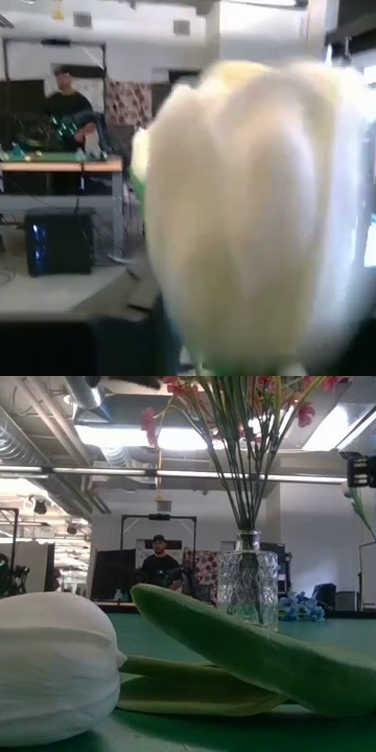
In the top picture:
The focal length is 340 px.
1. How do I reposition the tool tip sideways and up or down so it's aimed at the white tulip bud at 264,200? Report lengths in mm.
3 mm right / 31 mm up
